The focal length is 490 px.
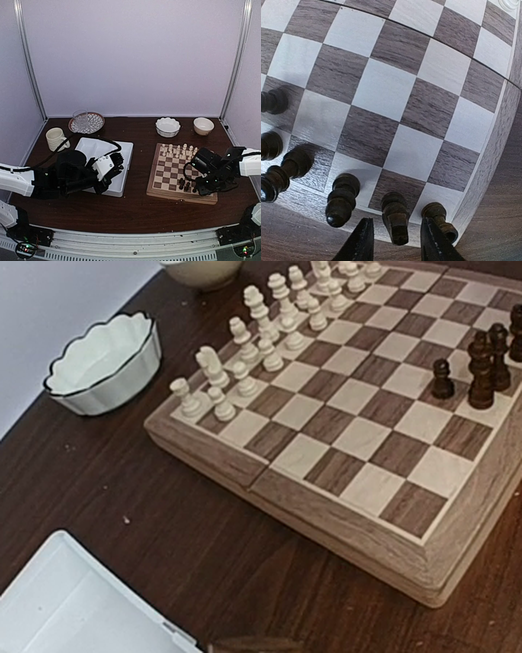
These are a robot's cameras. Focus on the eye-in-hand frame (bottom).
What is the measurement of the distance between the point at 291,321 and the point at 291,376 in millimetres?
50

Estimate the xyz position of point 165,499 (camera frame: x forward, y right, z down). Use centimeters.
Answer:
(38.2, -7.6, 3.4)

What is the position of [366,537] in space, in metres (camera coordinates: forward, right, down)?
(0.269, 0.060, 0.045)

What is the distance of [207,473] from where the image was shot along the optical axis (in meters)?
0.372

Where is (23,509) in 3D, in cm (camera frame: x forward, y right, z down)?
(44.4, -23.5, 5.2)

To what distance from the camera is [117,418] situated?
19.11 inches

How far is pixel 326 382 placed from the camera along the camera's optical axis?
1.201 feet

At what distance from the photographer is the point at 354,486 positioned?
29.5cm

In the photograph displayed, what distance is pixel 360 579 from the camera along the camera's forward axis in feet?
0.922

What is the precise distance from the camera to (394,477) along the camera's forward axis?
0.947ft

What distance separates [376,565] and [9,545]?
340mm

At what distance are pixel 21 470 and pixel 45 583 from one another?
20.9 centimetres

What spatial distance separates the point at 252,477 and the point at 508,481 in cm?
16.5

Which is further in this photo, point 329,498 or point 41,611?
point 41,611

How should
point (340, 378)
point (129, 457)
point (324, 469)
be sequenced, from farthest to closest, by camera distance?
point (129, 457) > point (340, 378) > point (324, 469)

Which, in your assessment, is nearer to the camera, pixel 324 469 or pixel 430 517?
pixel 430 517

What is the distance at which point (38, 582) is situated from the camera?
325 millimetres

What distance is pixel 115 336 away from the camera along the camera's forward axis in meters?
0.558

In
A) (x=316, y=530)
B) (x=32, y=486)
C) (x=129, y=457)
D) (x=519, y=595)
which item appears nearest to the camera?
(x=519, y=595)

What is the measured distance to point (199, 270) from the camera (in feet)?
1.818

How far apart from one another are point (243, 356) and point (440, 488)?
0.215 meters

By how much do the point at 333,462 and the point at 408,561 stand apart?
0.087m

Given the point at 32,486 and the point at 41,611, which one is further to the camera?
the point at 32,486
